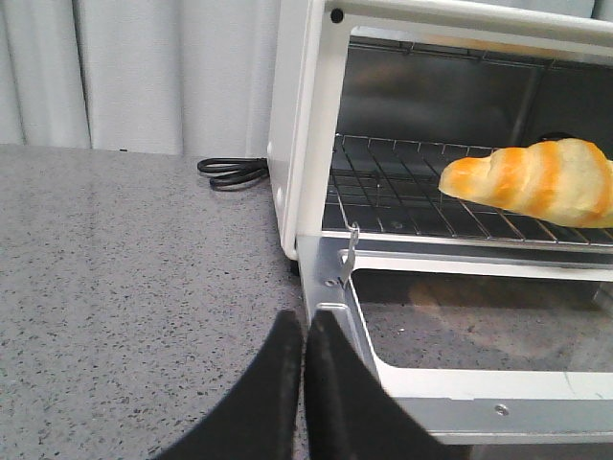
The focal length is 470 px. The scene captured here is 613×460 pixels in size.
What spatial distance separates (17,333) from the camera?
28.3cm

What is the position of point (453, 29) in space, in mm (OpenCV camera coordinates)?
(88, -109, 285)

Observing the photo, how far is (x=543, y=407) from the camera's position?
221 millimetres

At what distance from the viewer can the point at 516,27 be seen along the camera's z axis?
0.288 m

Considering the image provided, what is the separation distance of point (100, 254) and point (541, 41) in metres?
0.345

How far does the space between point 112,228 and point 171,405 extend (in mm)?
208

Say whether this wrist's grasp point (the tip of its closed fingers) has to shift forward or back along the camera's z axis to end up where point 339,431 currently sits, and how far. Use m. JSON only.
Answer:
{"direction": "back", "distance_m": 0.050}

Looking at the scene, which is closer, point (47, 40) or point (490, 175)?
point (490, 175)

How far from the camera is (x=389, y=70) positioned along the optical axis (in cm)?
52.3

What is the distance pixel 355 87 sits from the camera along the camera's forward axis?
526 millimetres

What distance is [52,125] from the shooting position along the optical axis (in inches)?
22.04

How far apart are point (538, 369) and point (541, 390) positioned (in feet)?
0.240

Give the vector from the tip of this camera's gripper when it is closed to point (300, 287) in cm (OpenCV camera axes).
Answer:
(-0.5, 2.4, 23.9)

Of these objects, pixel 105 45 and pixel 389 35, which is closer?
pixel 389 35

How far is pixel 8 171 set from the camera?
49.7 cm

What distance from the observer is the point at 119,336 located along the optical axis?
28.8cm

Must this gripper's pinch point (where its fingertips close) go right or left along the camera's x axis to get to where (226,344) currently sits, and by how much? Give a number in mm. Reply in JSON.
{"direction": "left", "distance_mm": 49}

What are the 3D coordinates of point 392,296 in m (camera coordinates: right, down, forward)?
(0.064, 0.064, 0.354)

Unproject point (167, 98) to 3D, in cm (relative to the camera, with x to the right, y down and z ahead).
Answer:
(-16.5, -13.3, 56.1)

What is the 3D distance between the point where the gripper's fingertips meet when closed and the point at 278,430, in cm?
5.1

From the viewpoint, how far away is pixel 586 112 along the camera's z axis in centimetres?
46.9

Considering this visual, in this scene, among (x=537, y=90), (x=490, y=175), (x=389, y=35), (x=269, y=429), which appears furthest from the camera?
(x=537, y=90)

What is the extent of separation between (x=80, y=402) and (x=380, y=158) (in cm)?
39.7

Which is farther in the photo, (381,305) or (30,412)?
(381,305)

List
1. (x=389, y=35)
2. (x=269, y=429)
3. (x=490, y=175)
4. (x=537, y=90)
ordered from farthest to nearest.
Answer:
(x=537, y=90) > (x=490, y=175) > (x=389, y=35) > (x=269, y=429)

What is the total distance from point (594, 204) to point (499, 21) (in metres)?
0.129

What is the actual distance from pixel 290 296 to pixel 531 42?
23.1 centimetres
